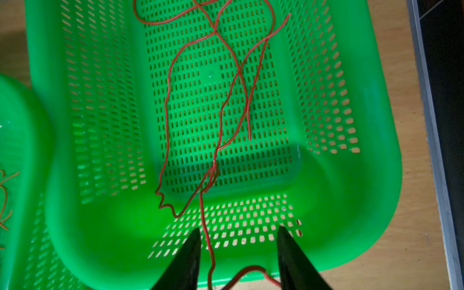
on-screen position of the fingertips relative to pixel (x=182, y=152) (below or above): below
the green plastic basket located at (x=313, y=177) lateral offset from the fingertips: 3.2 inches to the right
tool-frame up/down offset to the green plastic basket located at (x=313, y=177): 0.8 inches down
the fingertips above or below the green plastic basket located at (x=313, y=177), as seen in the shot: below
